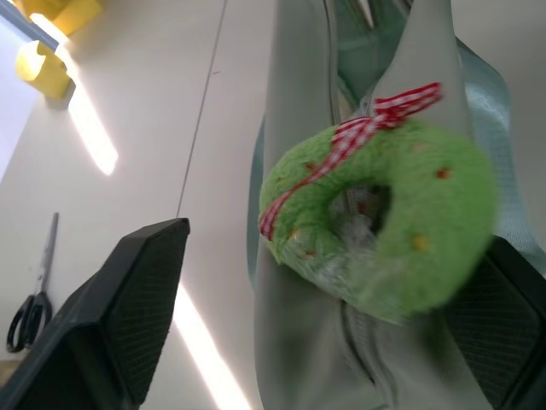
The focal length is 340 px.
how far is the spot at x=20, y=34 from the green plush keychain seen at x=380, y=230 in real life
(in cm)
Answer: 90.5 cm
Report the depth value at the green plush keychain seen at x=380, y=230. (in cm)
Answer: 7.7 cm
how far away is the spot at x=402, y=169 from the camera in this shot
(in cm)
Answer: 7.3 cm
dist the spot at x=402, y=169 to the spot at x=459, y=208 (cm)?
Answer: 1.4 cm
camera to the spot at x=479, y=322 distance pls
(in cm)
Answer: 7.2 cm
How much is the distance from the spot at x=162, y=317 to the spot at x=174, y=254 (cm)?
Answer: 1.7 cm
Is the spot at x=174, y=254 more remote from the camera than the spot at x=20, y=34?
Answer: no
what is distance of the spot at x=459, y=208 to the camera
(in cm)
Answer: 6.6 cm
